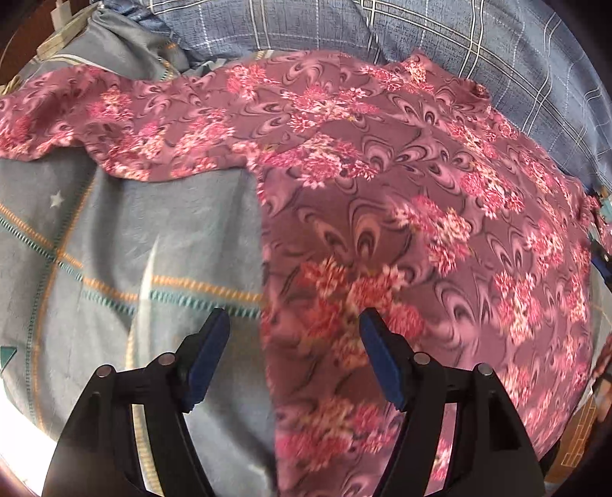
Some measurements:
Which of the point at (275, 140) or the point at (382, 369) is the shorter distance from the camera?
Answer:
the point at (382, 369)
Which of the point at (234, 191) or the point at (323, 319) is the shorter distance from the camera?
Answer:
the point at (323, 319)
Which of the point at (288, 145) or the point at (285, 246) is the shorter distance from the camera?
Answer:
the point at (285, 246)
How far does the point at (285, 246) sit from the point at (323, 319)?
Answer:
about 43 mm
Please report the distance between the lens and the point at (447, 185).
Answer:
about 142 mm
